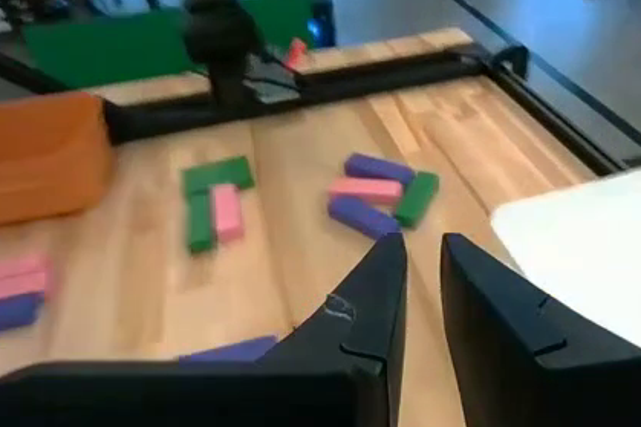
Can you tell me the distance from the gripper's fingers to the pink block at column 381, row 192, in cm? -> It's 39.9 centimetres.
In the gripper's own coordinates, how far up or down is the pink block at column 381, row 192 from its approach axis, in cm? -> You'd move 14.0 centimetres down.
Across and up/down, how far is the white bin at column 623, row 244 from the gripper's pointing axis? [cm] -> The gripper should go 20.4 centimetres right and 15.9 centimetres down.
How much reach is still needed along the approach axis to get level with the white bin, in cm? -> Roughly 29.9 centimetres ahead of the tips.
